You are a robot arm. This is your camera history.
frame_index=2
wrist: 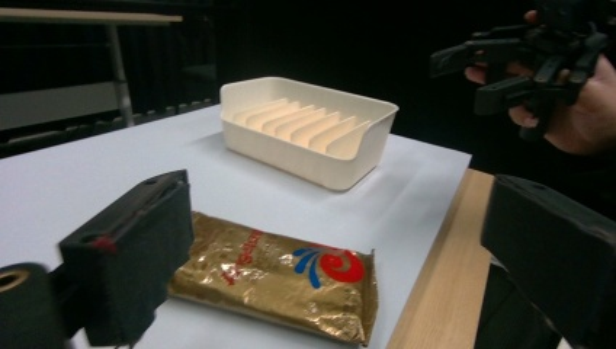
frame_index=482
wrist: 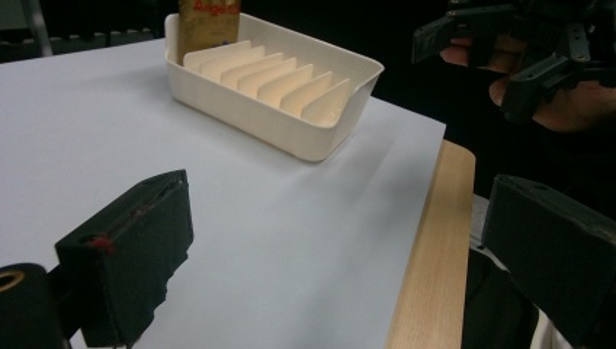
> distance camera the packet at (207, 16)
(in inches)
I'd say 14.5 inches.
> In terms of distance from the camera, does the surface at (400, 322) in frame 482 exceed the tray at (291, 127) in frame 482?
nope
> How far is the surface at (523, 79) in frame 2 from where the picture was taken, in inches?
It's 9.9 inches away.
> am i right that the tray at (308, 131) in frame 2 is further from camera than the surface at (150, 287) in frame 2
yep
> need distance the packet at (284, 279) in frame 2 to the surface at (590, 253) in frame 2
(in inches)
I'd say 7.6 inches.
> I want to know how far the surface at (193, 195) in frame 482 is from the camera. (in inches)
10.4 inches or so.
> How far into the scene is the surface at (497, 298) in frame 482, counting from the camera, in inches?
The depth is 12.5 inches.
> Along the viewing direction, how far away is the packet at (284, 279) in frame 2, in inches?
The camera is 9.1 inches from the packet at (284, 279) in frame 2.
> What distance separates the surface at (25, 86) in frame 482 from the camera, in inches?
I'd say 13.4 inches.
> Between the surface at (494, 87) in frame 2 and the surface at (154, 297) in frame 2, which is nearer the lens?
It's the surface at (154, 297) in frame 2.
